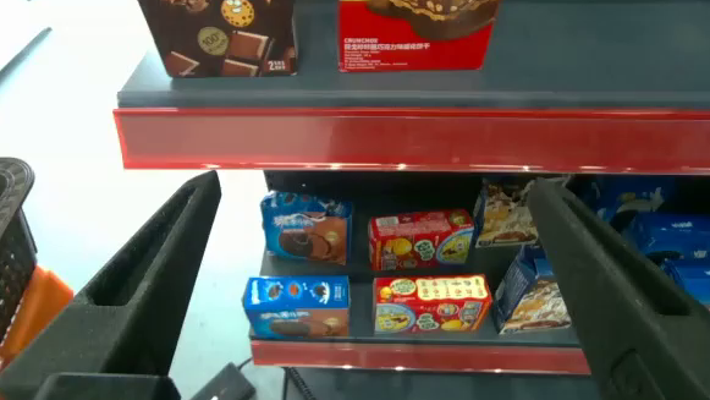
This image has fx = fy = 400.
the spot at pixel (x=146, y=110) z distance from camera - 24.5 centimeters
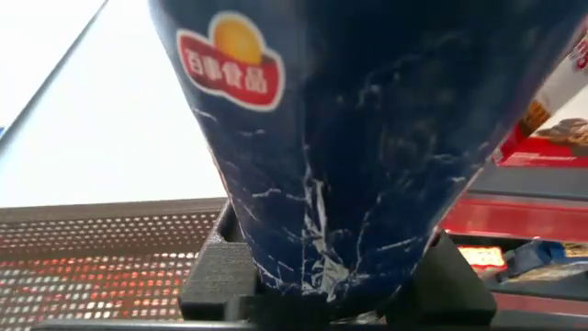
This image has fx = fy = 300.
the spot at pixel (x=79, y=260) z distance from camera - 37.8 centimeters
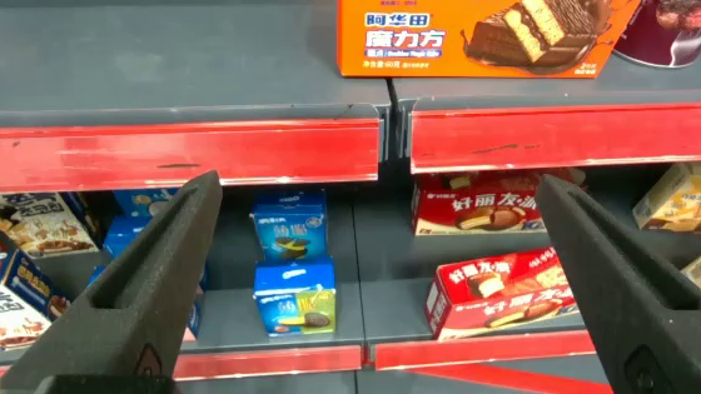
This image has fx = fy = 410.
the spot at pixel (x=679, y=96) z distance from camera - 27.8 centimeters
